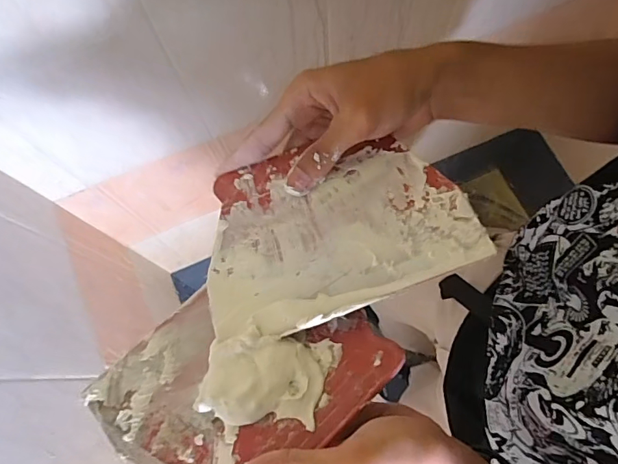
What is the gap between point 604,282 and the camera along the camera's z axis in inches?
11.43

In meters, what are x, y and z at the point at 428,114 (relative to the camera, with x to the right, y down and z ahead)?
(0.088, -0.086, 0.333)

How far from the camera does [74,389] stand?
0.542 metres

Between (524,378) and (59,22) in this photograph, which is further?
(59,22)

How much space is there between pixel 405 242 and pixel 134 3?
0.385 meters

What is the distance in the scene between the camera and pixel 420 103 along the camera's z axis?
1.032 ft

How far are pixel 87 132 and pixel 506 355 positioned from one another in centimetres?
56.6

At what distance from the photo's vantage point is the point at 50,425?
1.558 feet

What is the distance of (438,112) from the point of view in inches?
13.33

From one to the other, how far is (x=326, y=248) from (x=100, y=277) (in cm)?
59.6

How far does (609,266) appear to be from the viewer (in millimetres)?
297

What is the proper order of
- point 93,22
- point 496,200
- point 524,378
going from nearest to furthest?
point 524,378 → point 93,22 → point 496,200

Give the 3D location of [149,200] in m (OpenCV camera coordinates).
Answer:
(-0.280, -0.056, 0.824)

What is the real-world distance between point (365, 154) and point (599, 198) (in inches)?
7.21

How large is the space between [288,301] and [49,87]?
1.375 feet

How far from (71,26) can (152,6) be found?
0.081 metres

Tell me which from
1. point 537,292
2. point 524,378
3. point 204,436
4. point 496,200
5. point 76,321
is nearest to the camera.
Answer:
point 204,436

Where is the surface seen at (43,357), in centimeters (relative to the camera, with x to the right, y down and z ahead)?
(-29.1, 13.7, 51.9)

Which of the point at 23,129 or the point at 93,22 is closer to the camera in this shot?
the point at 93,22

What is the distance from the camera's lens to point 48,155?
62.4 cm

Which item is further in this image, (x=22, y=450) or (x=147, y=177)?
(x=147, y=177)

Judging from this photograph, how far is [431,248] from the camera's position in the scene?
0.896 feet

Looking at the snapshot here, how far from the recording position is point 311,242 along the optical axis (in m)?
0.296
